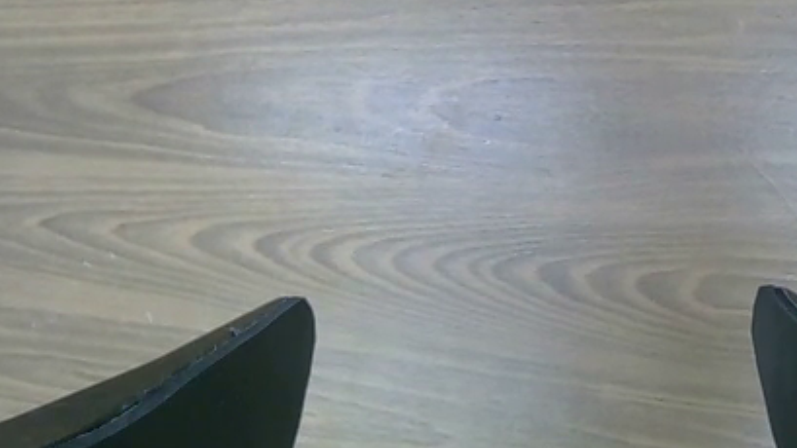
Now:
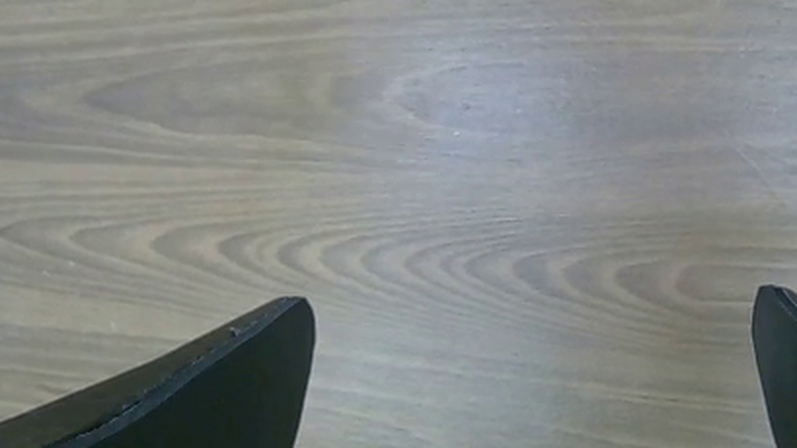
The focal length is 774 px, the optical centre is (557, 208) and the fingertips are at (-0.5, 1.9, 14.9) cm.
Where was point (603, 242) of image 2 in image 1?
[625, 250]
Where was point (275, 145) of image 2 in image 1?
[313, 149]
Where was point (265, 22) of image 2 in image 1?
[309, 31]
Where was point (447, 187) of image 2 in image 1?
[477, 194]
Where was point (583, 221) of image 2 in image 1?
[606, 229]
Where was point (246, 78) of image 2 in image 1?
[288, 84]
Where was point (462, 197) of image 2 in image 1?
[491, 204]
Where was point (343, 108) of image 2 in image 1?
[381, 115]
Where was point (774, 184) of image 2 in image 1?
[790, 199]
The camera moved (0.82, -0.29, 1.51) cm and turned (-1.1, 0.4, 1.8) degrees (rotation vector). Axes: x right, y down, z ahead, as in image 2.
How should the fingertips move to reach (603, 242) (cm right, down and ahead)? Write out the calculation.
In image 1: (625, 250)
Lens distortion: small
Corrected for the turn = (625, 250) rotated by (1.1, -0.4, -1.8) degrees = (621, 233)
Shift in x = 621 - 603 = 18 px
Pixels from centre = 621 - 557 = 64 px
Depth = (focal length * move right - pixels from centre * move ahead) / shift = (774 * 0.82 - 64 * 1.51) / 18 = (634.68 - 96.64) / 18 = 538.04 / 18 = 29.9 cm
Right of the camera = (x - centre x) * depth / focal length = (603 - 557) * 29.9 / 774 = 1.8 cm
Down from the camera = (y - centre y) * depth / focal length = (242 - 208) * 29.9 / 774 = 1.3 cm
Offset = (right, down, depth) - fingertips = (1.8, 1.3, 29.9) - (-0.5, 1.9, 14.9) = (2.3, -0.6, 15.0) cm
Between the fingers? no
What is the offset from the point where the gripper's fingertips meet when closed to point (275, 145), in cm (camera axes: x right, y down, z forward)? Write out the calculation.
In image 1: (313, 149)
Lens distortion: small
Corrected for the turn = (313, 149) rotated by (1.1, -0.4, -1.8) degrees = (305, 142)
Shift in x = 305 - 275 = 30 px
Pixels from centre = 305 - 557 = -252 px
Depth = (focal length * move right - pixels from centre * move ahead) / shift = (774 * 0.82 - (-252) * 1.51) / 30 = (634.68 - (-380.52)) / 30 = 1015.2 / 30 = 33.8 cm
Right of the camera = (x - centre x) * depth / focal length = (275 - 557) * 33.8 / 774 = -12.3 cm
Down from the camera = (y - centre y) * depth / focal length = (145 - 208) * 33.8 / 774 = -2.8 cm
Offset = (right, down, depth) - fingertips = (-12.3, -2.8, 33.8) - (-0.5, 1.9, 14.9) = (-11.8, -4.7, 18.9) cm
Between the fingers? no
